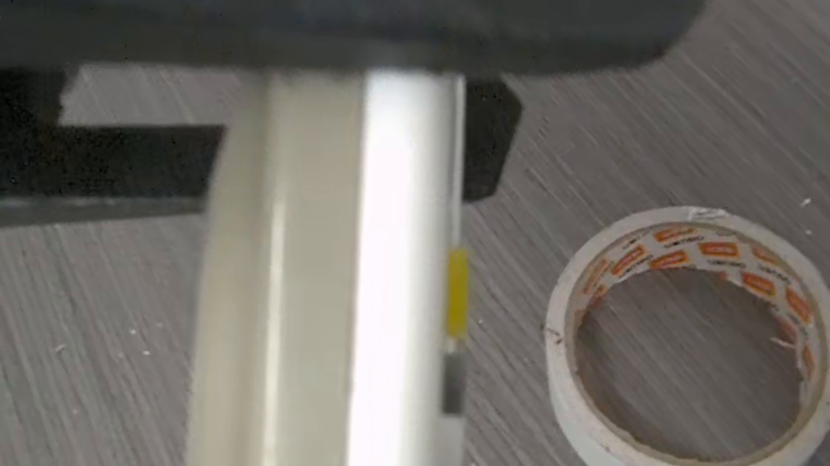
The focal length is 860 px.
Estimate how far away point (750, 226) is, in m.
0.29
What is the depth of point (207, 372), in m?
0.07
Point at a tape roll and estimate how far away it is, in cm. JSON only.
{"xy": [674, 236], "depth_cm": 29.7}
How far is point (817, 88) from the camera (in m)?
0.34
